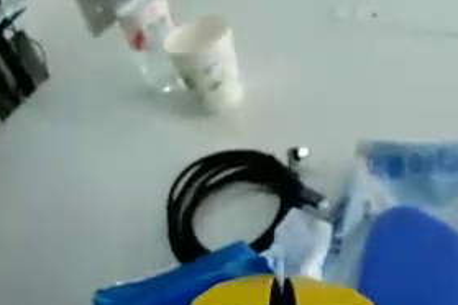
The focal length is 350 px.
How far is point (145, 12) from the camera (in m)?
0.330
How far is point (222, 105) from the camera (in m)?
0.348
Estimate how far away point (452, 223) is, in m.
0.200
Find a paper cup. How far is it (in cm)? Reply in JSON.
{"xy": [199, 36], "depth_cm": 33.9}
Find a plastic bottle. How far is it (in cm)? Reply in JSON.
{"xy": [140, 0], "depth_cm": 32.4}
